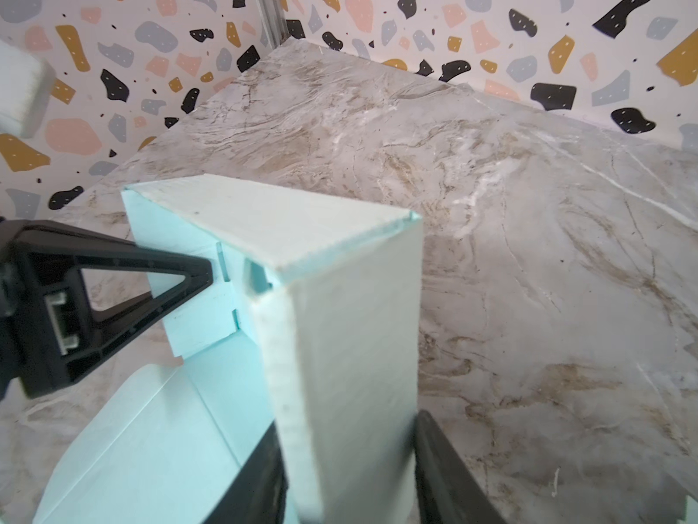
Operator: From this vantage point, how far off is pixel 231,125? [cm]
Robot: 46.1 cm
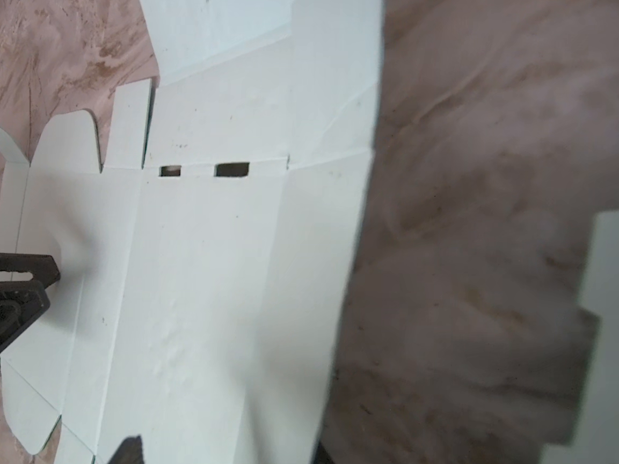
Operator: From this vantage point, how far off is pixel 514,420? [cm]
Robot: 10.5 cm
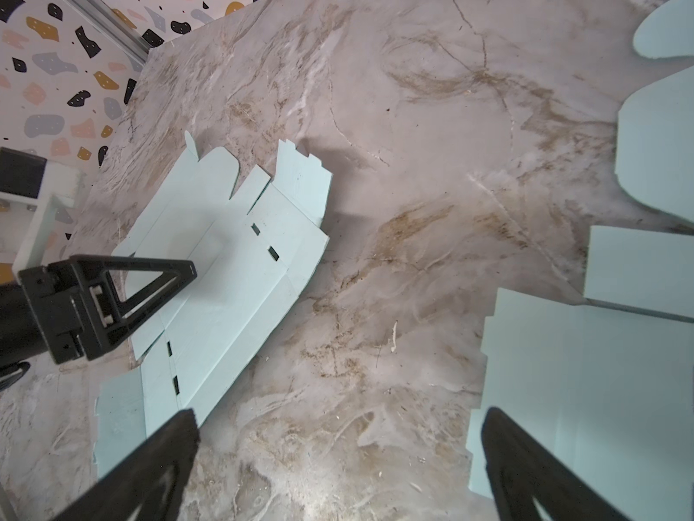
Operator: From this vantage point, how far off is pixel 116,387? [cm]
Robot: 29.7 cm
